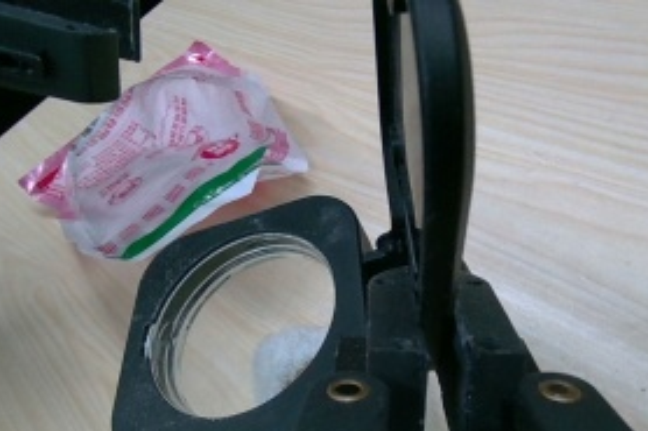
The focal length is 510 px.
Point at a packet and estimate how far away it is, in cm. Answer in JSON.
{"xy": [168, 150], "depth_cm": 26.5}
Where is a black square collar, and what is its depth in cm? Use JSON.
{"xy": [150, 394], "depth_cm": 11.9}
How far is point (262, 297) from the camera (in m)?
0.248
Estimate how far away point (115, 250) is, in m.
0.219
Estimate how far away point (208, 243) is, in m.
0.155
